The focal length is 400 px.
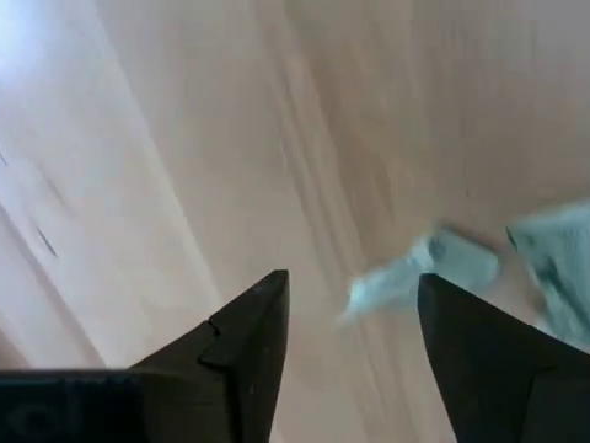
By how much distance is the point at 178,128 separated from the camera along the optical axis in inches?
5.46

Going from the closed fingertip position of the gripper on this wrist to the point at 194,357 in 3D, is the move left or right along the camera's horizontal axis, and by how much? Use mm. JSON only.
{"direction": "left", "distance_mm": 34}

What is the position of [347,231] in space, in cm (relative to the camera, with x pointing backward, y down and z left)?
(-13.8, 0.4, -1.8)

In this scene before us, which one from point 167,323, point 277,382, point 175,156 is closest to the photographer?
point 277,382

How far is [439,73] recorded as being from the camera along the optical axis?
0.10 m

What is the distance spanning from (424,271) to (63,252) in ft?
0.53

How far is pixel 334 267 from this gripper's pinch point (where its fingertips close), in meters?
0.04

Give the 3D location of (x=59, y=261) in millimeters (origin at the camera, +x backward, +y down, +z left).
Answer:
(-193, 19, 110)

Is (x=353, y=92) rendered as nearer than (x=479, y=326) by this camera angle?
No

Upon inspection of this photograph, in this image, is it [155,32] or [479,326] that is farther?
[155,32]

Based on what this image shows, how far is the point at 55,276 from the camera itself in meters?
0.20

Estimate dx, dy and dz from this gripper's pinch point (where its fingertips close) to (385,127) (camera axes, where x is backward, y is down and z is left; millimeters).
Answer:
(-8, -48, -9)

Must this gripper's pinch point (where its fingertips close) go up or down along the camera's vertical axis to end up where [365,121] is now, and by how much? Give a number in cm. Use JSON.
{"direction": "up", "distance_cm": 5.0}

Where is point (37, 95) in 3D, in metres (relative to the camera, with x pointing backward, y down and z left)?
(-0.150, -0.046, 0.093)

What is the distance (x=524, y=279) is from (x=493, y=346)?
72 mm

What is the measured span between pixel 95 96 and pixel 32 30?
0.089 feet

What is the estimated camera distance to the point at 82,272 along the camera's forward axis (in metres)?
0.19

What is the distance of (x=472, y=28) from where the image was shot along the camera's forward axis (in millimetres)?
98

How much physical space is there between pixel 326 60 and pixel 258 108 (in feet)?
0.09

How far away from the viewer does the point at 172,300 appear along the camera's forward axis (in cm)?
18.3

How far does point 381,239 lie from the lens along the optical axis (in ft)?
0.44

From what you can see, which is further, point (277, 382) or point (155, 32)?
point (155, 32)

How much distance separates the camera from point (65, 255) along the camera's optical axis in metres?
0.19

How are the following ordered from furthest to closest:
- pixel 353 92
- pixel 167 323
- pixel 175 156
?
pixel 167 323, pixel 175 156, pixel 353 92

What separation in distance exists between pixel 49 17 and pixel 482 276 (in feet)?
0.54

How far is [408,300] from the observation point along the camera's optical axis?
0.471 feet

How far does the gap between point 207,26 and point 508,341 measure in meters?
0.11
